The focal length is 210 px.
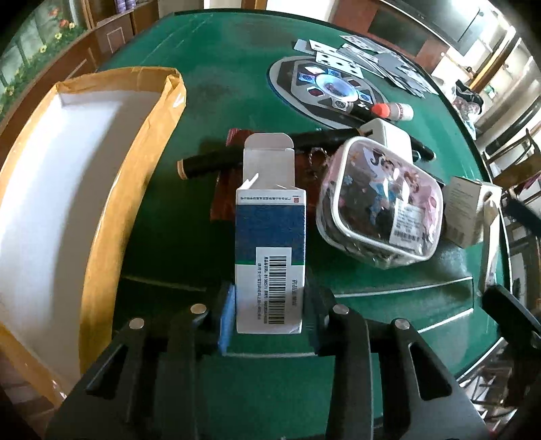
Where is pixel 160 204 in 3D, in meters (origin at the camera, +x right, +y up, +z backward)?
(-0.087, 0.014, -0.152)

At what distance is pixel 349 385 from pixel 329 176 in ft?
0.350

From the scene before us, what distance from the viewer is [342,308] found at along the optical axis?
7.8 centimetres

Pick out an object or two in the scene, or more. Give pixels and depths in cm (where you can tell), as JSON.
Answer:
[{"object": "open cardboard tray", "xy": [67, 186]}, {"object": "black pen", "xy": [210, 162], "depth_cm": 13.8}, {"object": "green table", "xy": [203, 101], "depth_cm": 19.6}, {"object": "red-capped bottle", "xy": [392, 110], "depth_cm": 21.6}, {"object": "white charger", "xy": [389, 132], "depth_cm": 14.1}, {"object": "clear lidded container", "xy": [378, 202]}]

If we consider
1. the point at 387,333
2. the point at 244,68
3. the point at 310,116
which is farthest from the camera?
the point at 244,68

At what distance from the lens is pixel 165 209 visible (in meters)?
0.152

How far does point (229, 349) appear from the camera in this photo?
4.94 inches

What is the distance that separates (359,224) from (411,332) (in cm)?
7.0

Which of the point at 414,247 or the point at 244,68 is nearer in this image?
the point at 414,247

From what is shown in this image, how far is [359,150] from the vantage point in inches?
4.63

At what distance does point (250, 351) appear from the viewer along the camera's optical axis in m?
0.127

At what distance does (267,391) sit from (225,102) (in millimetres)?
273

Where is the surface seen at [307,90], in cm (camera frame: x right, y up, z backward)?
(4.9, 16.6, -22.6)

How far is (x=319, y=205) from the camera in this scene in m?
0.125

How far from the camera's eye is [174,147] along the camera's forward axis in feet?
0.561

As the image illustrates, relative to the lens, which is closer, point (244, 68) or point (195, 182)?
point (195, 182)

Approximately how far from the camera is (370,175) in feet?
0.382

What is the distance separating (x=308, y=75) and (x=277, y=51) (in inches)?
3.39
